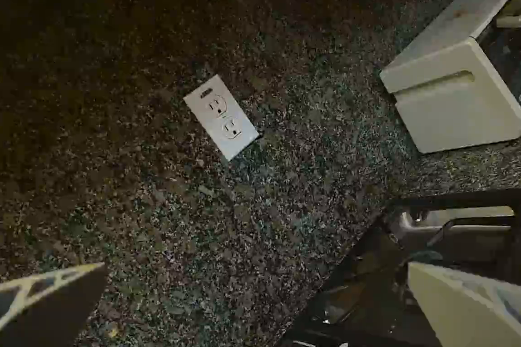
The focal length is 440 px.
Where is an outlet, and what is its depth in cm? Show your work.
Pixel: (217, 110)
Edges: (200, 86), (243, 148)
Span in the image = √((243 - 200)² + (148 - 86)²) = 75 px
Real span ≈ 11.1 cm
Depth = focal length · real span / span in the image = 440 · 11.1 / 75 = 65.1 cm
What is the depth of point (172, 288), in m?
0.579
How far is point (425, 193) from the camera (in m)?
0.728
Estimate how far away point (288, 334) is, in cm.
58.3
